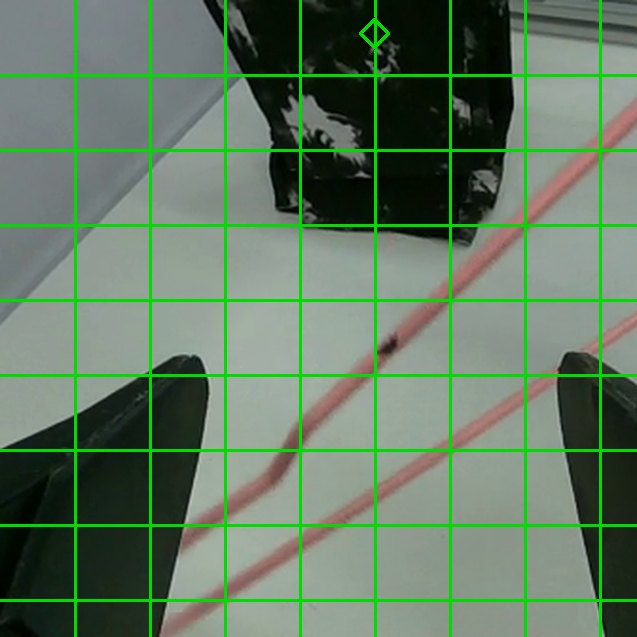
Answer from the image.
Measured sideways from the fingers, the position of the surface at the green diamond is 5 millimetres to the left.
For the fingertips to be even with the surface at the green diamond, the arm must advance 410 millimetres.
